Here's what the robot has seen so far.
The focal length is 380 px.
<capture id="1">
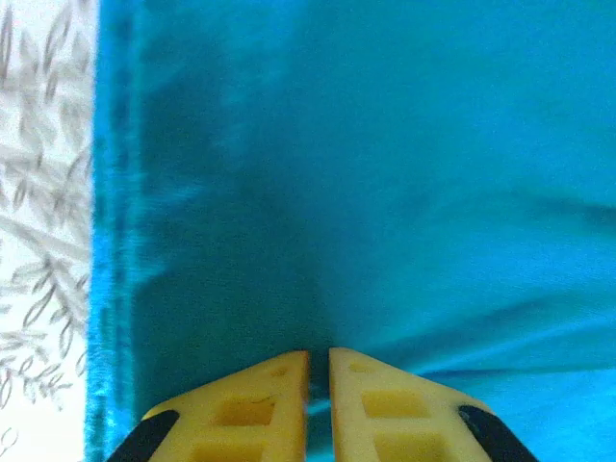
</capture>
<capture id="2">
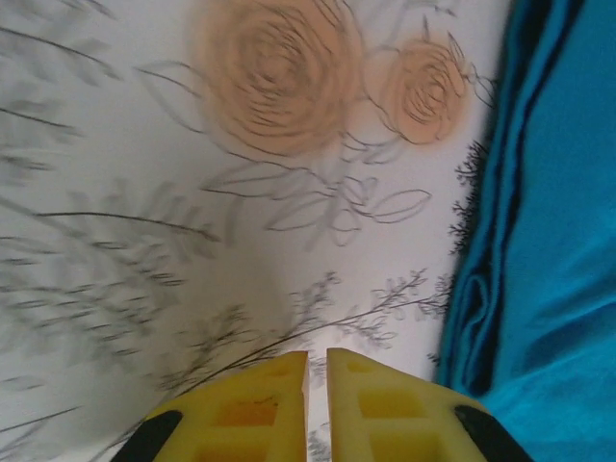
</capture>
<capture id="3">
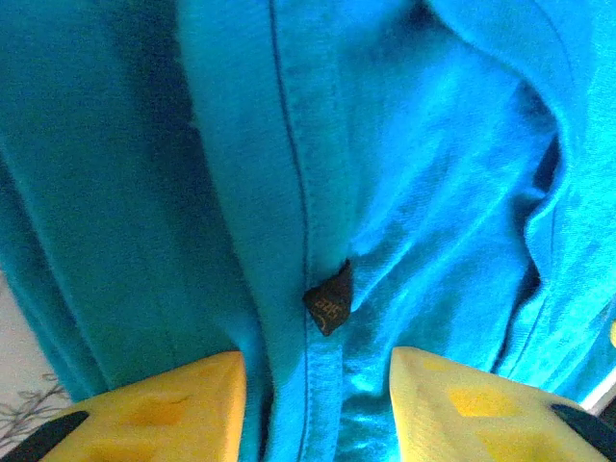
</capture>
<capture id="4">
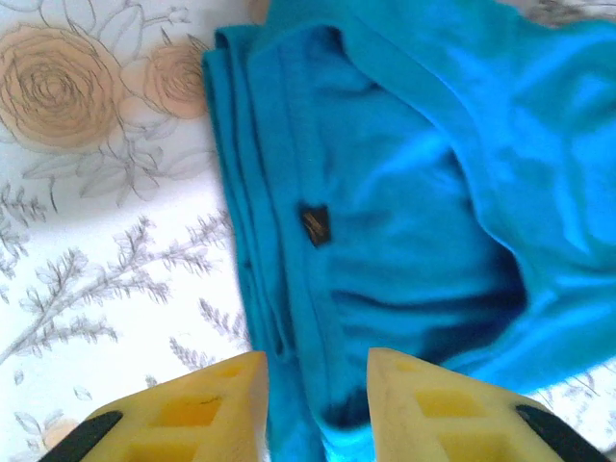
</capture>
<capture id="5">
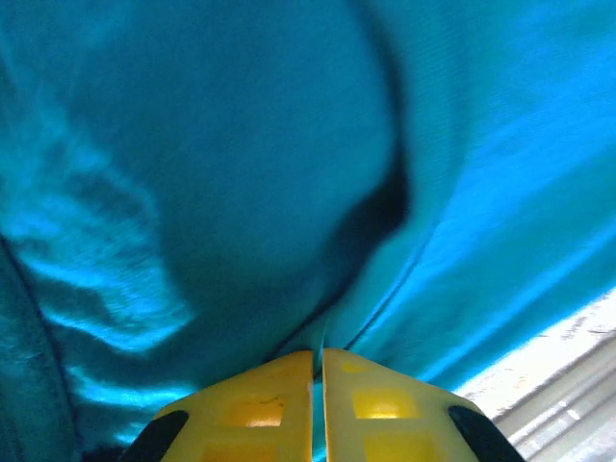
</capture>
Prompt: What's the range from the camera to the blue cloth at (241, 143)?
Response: ~0.069 metres

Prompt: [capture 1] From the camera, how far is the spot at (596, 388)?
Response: ~0.129 metres

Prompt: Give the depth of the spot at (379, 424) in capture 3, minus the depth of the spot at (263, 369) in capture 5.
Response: 0.039 metres

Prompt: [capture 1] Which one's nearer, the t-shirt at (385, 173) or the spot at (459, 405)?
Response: the spot at (459, 405)

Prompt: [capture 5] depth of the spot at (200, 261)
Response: ~0.078 metres

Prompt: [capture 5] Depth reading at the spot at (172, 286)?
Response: ~0.078 metres

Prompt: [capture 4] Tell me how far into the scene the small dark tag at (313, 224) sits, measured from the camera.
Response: ~0.157 metres

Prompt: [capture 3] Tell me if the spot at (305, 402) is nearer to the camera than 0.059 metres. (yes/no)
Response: no

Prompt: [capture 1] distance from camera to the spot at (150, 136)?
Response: ~0.070 metres

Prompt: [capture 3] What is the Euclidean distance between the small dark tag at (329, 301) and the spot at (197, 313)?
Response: ~0.030 metres

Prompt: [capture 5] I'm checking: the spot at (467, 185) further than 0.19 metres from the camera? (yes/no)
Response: no

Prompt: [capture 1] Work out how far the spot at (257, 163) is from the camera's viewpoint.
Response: ~0.078 metres

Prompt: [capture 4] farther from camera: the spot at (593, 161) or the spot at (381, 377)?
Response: the spot at (593, 161)

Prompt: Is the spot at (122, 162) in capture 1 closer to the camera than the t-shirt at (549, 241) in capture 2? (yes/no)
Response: yes

